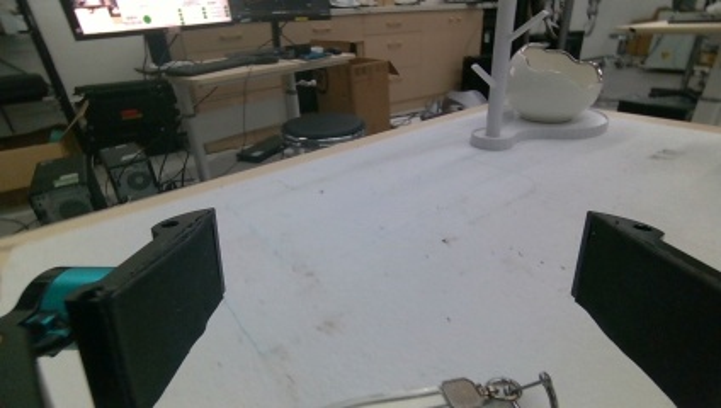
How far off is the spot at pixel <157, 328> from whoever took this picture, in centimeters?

The camera is separated from the spot at pixel <157, 328> by 6.5 centimeters.

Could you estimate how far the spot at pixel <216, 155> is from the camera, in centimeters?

The z-distance from the camera to the spot at pixel <216, 155> is 217.4 centimeters.

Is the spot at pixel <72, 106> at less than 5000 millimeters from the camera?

yes

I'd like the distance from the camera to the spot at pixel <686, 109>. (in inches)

The range from the camera to the spot at pixel <686, 109> is 65.4 inches.

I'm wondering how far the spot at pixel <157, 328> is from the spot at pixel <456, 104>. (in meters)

From the spot at pixel <456, 104> to the spot at pixel <157, 328> it is 2.682 meters.

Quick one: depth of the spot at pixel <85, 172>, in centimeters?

In this image, the depth of the spot at pixel <85, 172> is roughly 130.9 centimeters.

